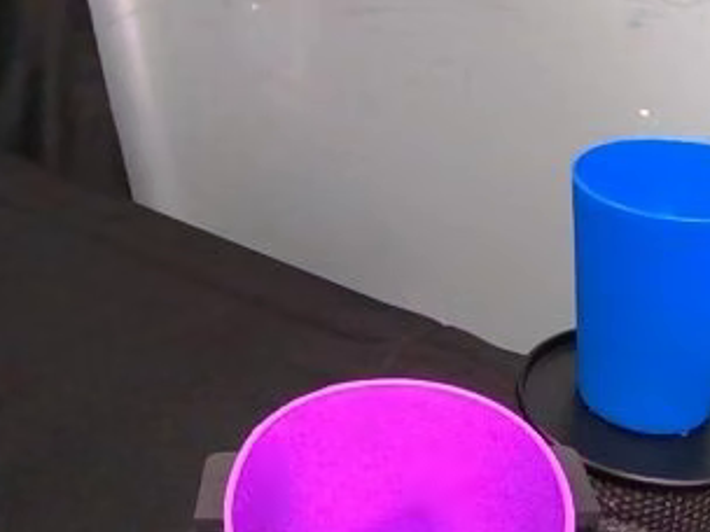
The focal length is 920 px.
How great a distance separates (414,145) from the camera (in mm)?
866

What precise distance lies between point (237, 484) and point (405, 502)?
36 mm

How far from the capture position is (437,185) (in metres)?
0.868

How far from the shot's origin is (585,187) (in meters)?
0.276

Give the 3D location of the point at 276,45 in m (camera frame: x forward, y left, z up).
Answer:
(0.914, 0.079, 0.224)

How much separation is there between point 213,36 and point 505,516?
2.851 feet

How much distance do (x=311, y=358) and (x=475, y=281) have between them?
413mm

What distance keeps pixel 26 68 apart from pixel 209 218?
27.6 cm

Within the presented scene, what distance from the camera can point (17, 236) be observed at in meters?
0.623

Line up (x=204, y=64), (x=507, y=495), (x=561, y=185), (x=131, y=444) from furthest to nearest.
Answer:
(x=204, y=64) > (x=561, y=185) > (x=131, y=444) > (x=507, y=495)

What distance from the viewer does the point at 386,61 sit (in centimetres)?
84.3

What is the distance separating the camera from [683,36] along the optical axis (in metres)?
0.674

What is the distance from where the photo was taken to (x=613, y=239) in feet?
0.890

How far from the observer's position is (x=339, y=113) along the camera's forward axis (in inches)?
35.53

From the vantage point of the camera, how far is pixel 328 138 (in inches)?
36.39

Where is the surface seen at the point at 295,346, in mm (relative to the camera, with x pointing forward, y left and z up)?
(512, 33, -43)

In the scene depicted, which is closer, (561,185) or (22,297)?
(22,297)

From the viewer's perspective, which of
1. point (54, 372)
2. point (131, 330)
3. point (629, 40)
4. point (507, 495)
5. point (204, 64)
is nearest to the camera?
point (507, 495)

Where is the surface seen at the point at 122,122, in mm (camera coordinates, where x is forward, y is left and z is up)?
(1116, 287, 178)

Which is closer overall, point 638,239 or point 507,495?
point 507,495

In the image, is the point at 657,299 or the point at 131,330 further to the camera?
the point at 131,330

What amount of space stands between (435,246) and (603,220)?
0.631m

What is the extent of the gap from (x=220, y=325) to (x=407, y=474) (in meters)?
0.373
